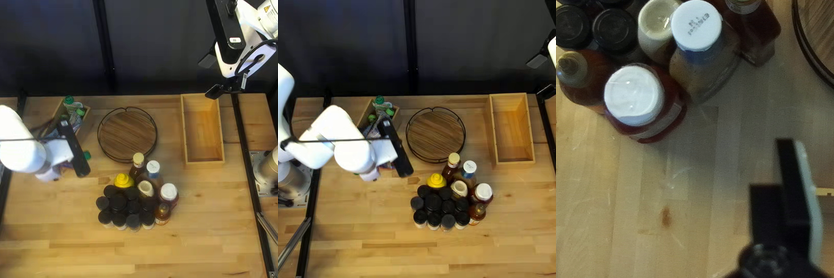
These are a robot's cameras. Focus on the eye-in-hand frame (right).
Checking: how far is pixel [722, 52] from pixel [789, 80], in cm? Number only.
17.7
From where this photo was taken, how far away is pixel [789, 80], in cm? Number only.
64.1
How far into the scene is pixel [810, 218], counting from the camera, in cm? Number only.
12.3
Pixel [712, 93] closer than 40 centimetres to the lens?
no
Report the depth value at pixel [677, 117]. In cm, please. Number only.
62.1
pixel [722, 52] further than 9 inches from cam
yes
